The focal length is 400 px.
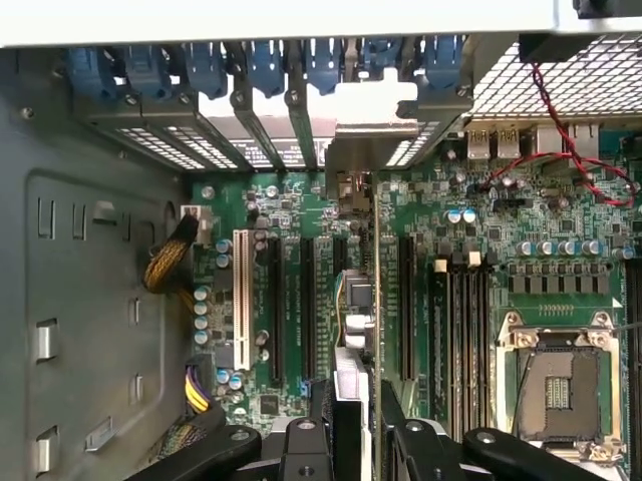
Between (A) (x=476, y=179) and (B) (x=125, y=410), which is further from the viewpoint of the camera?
(A) (x=476, y=179)

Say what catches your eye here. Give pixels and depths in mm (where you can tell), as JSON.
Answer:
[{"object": "motherboard", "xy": [480, 251], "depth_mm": 251}, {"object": "gpu", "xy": [358, 301]}]

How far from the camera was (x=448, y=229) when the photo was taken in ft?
0.83

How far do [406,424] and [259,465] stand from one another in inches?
1.60

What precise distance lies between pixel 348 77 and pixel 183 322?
182 mm

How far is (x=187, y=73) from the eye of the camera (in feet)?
0.47

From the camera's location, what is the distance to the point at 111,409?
0.573ft

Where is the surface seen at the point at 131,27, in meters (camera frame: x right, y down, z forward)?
(-0.050, -0.058, 0.104)

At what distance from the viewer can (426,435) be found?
100 mm

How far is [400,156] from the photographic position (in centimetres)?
21.7

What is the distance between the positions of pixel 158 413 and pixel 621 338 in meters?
0.28

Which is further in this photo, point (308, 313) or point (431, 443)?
point (308, 313)

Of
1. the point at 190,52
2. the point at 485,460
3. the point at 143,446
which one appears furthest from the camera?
the point at 143,446

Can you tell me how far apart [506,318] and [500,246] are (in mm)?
46

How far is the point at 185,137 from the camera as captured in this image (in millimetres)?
177

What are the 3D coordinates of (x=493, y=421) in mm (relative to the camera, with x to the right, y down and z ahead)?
(109, 112, 247)

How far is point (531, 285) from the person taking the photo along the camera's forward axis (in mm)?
243

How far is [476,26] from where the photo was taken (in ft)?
0.34
